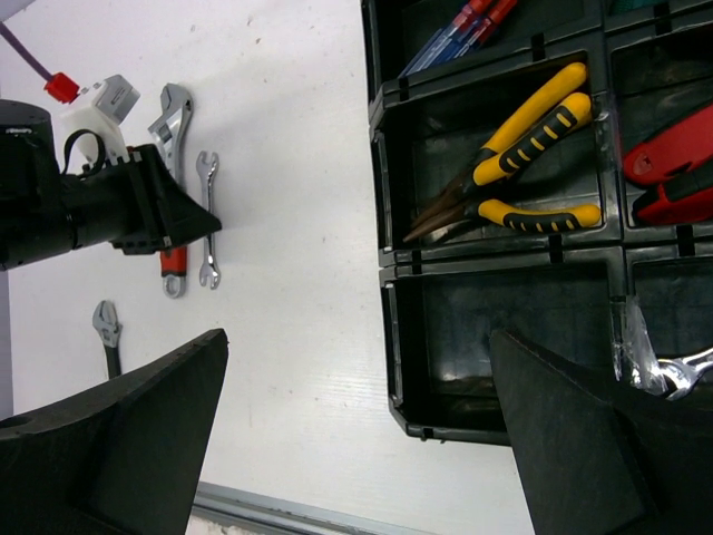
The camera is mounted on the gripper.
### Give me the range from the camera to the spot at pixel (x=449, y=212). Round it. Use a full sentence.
The spot at pixel (x=449, y=212) appears at a camera distance of 33 cm.

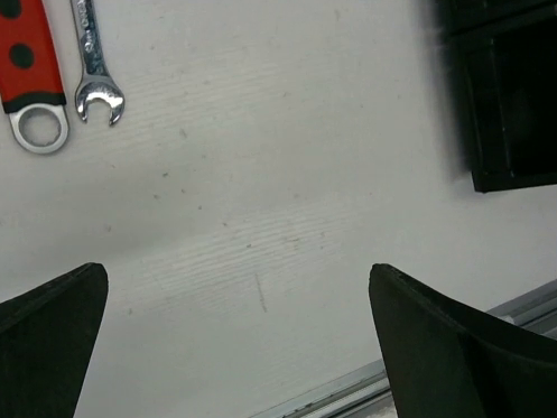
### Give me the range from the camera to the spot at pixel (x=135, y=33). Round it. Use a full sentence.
The spot at pixel (x=135, y=33) appears at a camera distance of 27 cm.

